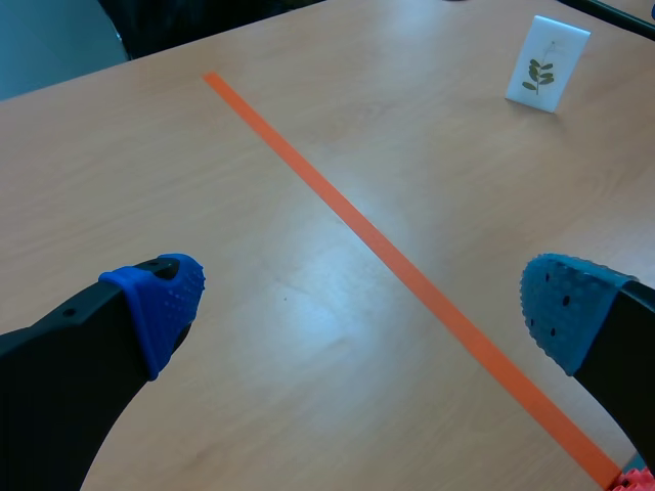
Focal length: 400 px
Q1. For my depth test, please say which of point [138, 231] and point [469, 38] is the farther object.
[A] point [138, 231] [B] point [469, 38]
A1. [B] point [469, 38]

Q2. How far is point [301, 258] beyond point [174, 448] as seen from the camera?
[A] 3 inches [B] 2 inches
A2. [A] 3 inches

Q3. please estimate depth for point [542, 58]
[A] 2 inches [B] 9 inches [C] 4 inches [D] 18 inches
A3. [D] 18 inches

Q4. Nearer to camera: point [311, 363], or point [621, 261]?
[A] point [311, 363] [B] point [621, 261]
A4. [A] point [311, 363]

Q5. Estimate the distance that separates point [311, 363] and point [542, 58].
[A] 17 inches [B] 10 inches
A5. [A] 17 inches

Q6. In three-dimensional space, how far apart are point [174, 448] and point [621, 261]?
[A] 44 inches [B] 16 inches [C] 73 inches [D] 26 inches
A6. [B] 16 inches

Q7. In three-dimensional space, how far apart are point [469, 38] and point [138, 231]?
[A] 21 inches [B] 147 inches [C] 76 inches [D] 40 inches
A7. [A] 21 inches

